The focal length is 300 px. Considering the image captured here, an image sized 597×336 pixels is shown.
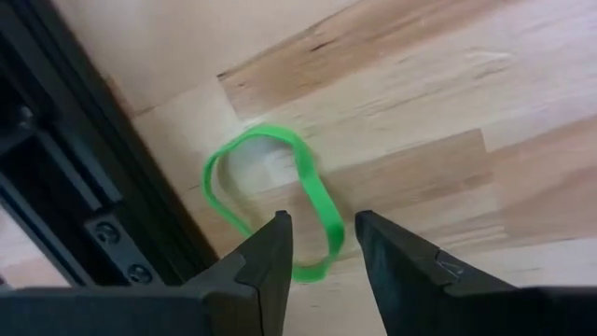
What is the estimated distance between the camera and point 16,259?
18.6 cm

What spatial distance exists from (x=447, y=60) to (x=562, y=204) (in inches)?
2.15

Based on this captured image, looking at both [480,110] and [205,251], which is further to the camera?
[205,251]

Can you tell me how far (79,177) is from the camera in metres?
0.11

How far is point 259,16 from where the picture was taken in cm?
8.6

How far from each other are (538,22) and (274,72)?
0.07m

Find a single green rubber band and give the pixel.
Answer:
(270,201)

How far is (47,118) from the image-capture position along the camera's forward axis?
98mm

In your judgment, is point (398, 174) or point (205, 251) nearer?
point (398, 174)

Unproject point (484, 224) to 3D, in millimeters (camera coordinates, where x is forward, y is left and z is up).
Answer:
(96, -59, -17)

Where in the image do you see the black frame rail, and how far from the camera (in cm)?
(57, 197), 12.4 cm

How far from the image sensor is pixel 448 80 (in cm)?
8.0

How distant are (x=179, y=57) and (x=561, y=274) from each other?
0.14 m

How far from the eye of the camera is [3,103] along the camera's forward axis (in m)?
0.09

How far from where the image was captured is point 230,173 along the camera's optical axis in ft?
0.37

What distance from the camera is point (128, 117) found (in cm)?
11.5

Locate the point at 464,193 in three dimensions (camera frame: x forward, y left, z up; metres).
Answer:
(0.093, -0.051, -0.007)

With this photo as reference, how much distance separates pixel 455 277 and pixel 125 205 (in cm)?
10.7

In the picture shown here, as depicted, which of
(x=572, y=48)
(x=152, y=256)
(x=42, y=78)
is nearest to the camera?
(x=572, y=48)
